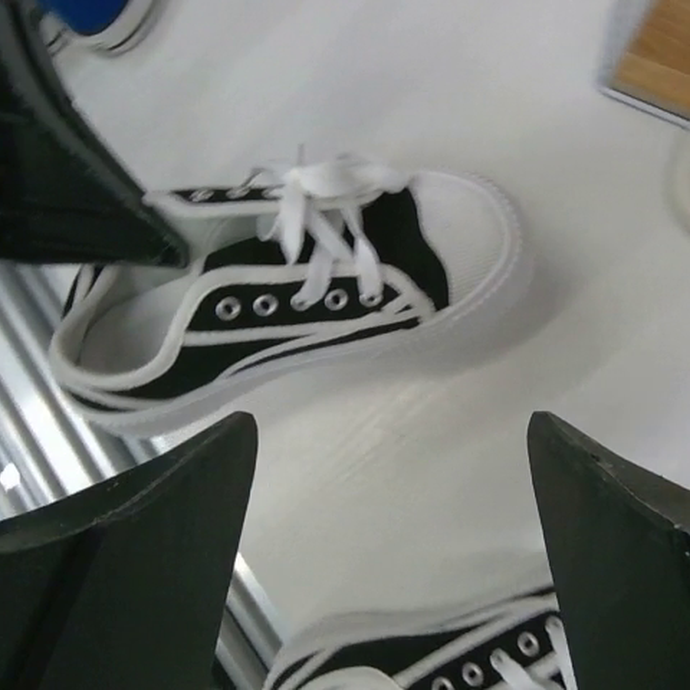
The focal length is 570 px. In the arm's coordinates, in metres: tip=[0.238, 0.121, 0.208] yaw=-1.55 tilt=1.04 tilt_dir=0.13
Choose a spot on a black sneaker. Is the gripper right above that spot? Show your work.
Black sneaker: pixel (502, 643)
Spot straight below the gripper: (453, 432)
Gap right in the image ≈ 0.027 m
Gap up in the image ≈ -0.099 m
Image right, in the arm's axes = (cos(yaw), sin(yaw)) = (cos(-1.55), sin(-1.55)) = (0.021, -1.000)
Image up, in the arm's axes = (-sin(yaw), cos(yaw)) = (1.000, 0.021)
Move = gap right * image right + gap up * image up = 0.027 * (0.021, -1.000) + (-0.099) * (1.000, 0.021) = (-0.098, -0.029) m
Goal = tip + move = (0.238, 0.121) + (-0.098, -0.029) = (0.140, 0.092) m
Length of the move = sqrt((-0.098)^2 + (-0.029)^2) = 0.102 m
Lined up (within 0.02 m)? 0.102 >= 0.02, so no
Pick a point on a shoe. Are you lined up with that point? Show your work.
Shoe: pixel (345, 259)
Spot straight below the gripper: (453, 432)
Gap right in the image ≈ -0.036 m
Gap up in the image ≈ 0.071 m
Image right, in the arm's axes = (cos(yaw), sin(yaw)) = (cos(-1.55), sin(-1.55)) = (0.021, -1.000)
Image up, in the arm's axes = (-sin(yaw), cos(yaw)) = (1.000, 0.021)
Move = gap right * image right + gap up * image up = -0.036 * (0.021, -1.000) + 0.071 * (1.000, 0.021) = (0.070, 0.037) m
Goal = tip + move = (0.238, 0.121) + (0.070, 0.037) = (0.308, 0.158) m
Length of the move = sqrt(0.070^2 + 0.037^2) = 0.079 m
Lined up (within 0.02 m)? 0.079 >= 0.02, so no
